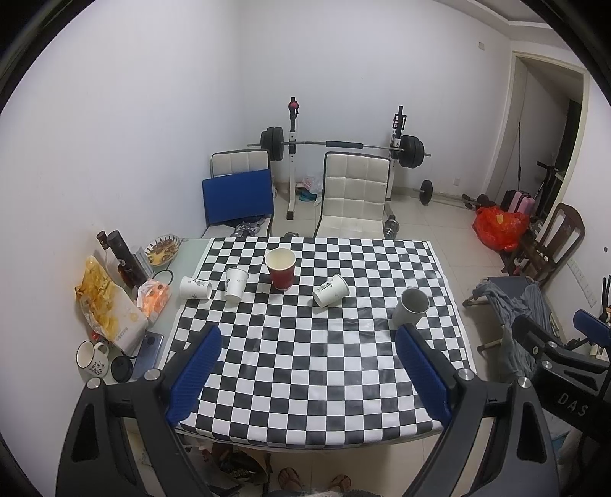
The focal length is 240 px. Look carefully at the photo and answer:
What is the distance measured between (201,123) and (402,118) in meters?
1.651

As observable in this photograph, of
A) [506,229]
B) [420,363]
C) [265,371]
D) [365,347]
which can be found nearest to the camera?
[420,363]

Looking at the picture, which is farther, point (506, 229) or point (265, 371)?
point (506, 229)

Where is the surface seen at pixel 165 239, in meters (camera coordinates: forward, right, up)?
(0.851, -0.587, 0.084)

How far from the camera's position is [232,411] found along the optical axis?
1.456ft

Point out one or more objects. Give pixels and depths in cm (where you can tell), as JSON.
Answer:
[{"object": "dark bottle", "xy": [122, 258], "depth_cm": 55.1}, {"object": "red cup", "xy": [281, 268], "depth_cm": 62.4}, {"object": "grey mug", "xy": [409, 306]}, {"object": "phone", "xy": [149, 354], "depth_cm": 52.0}, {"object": "checkered table", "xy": [306, 363], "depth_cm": 54.1}, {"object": "white paper cup", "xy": [330, 291], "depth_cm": 63.4}]

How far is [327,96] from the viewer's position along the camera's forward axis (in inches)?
73.34

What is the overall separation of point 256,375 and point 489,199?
343.2 cm

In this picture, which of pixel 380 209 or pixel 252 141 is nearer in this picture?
pixel 380 209

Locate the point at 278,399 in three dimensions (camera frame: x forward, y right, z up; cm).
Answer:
(47.5, -6.5, -32.3)

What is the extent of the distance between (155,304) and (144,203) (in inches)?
17.72

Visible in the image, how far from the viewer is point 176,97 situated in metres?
0.816

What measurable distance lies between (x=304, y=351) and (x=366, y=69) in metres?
2.362

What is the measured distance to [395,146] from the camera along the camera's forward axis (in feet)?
6.271

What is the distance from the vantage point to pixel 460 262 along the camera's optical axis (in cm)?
177.6

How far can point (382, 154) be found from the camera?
217.1 cm

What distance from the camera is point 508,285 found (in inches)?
48.47

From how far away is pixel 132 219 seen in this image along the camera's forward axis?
0.704m
